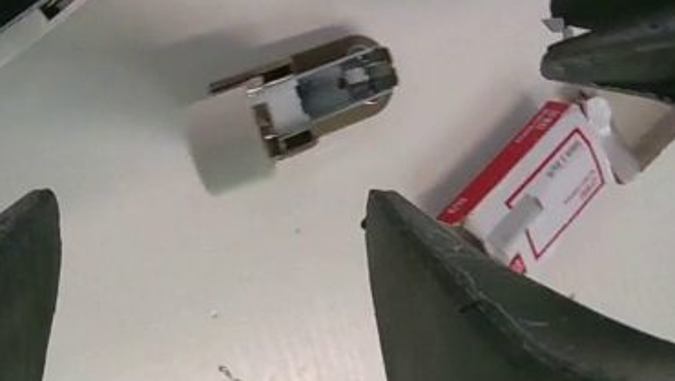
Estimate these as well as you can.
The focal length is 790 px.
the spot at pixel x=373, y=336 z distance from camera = 26.5 cm
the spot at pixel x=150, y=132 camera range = 22.5 cm
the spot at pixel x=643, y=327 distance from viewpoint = 33.2 cm
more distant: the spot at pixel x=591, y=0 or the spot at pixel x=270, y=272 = the spot at pixel x=270, y=272
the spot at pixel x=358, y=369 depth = 26.2 cm
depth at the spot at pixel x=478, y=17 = 29.0 cm
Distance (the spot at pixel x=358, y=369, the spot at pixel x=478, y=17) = 13.1 cm
